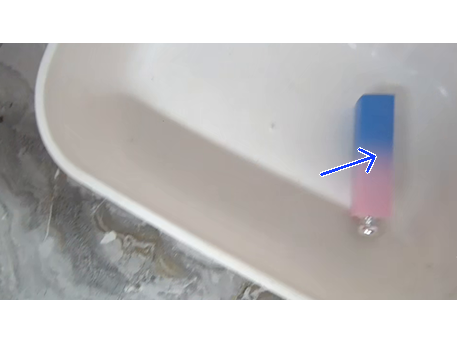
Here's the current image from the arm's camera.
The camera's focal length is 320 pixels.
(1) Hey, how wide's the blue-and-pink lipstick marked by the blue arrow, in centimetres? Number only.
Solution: 2.2
